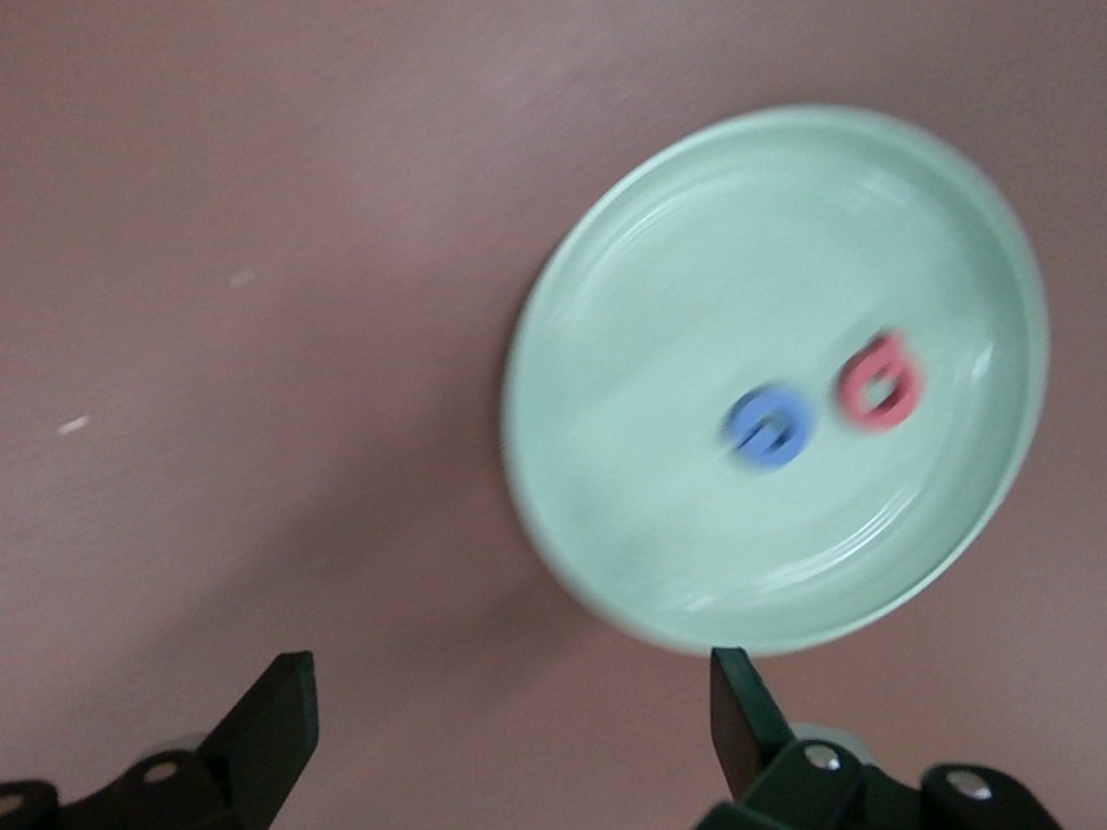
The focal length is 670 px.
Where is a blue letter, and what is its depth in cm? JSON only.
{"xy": [768, 424], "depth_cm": 25.8}
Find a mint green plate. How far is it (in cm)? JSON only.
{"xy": [692, 294], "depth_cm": 24.6}
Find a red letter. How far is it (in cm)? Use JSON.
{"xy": [881, 384], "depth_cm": 26.1}
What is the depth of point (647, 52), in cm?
22.6
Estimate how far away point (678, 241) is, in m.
0.24
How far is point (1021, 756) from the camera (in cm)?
32.6
